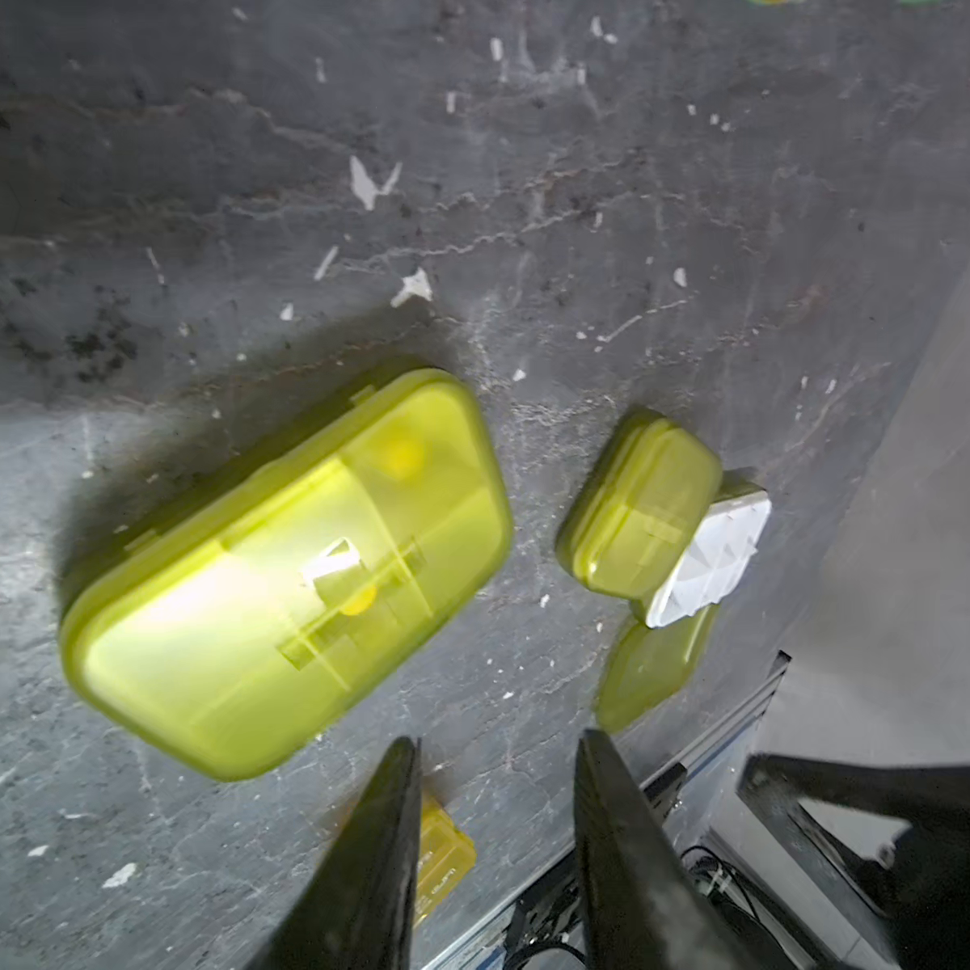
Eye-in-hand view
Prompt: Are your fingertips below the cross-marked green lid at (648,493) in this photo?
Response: Yes.

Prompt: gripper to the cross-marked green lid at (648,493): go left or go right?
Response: Looks like right.

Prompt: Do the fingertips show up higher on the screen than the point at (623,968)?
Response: Yes.

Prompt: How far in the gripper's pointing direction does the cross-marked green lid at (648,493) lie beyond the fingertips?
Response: 0.116 metres.

